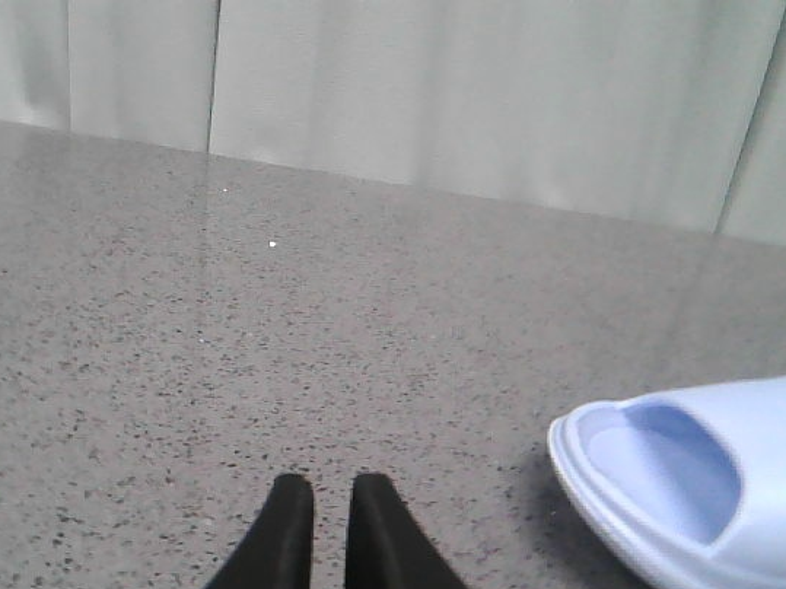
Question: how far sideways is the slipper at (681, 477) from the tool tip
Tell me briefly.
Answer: About 0.120 m to the right.

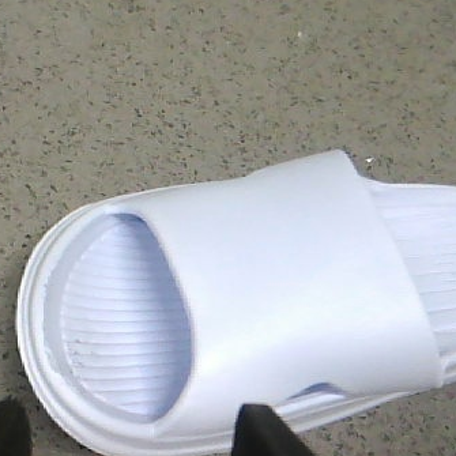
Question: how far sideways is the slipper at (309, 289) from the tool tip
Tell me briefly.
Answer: About 0.057 m to the right.

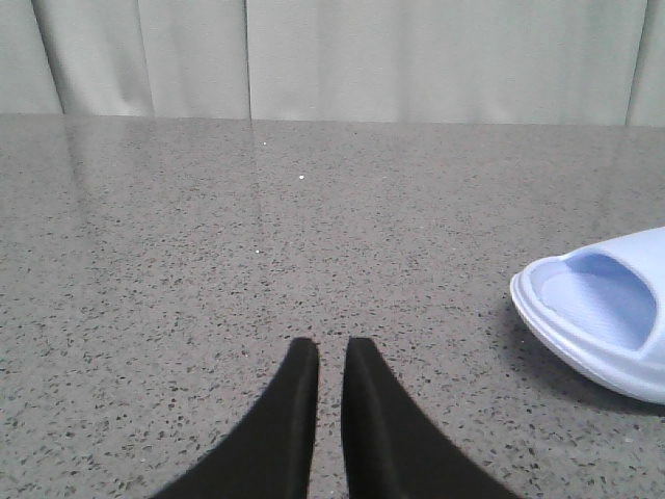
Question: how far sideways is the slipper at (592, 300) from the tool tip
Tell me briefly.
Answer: About 0.124 m to the right.

